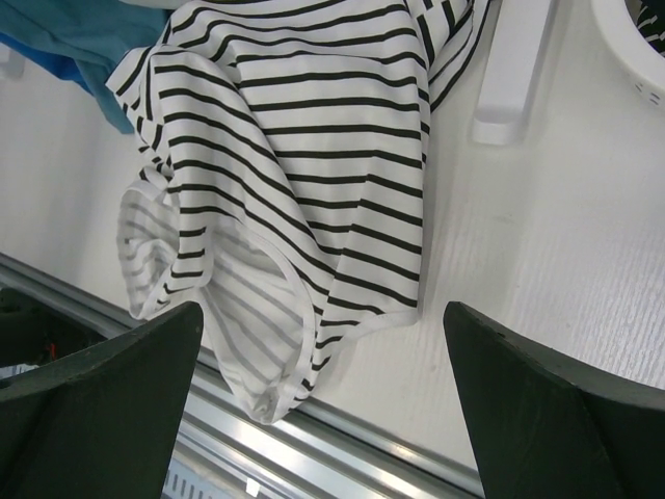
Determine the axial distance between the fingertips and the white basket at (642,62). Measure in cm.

9cm

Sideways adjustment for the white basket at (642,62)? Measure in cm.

14cm right

